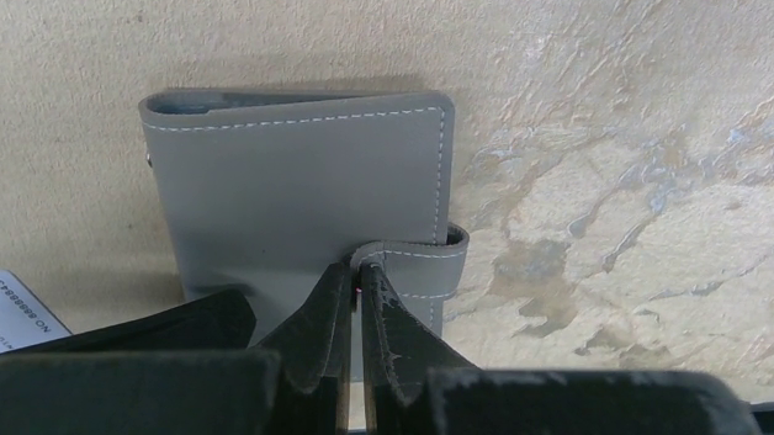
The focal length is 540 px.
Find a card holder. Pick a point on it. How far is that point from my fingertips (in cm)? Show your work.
Where the fingertips would meet: at (358, 283), depth ≈ 14.8 cm
Card holder: at (302, 175), depth ≈ 14.2 cm
Forward = object depth - fingertip depth = 14.2 - 14.8 = -0.6 cm
Right of the fingertips ≈ -1.5 cm
Down from the fingertips ≈ -3.0 cm
Straight-line distance = √(forward² + right² + down²) = √((-0.6)² + (-1.5)² + (-3.0)²) = 3.4 cm
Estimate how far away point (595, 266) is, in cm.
18.1
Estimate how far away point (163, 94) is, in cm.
13.6
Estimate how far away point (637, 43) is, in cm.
13.9
